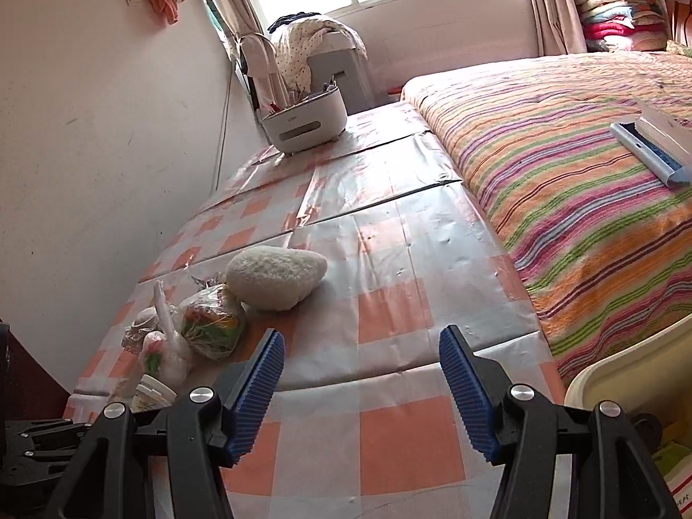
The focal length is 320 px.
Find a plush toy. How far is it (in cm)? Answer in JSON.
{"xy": [268, 278], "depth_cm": 26.3}
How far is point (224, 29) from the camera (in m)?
1.255
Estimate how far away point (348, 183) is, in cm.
48.9
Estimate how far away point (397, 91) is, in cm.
224.6
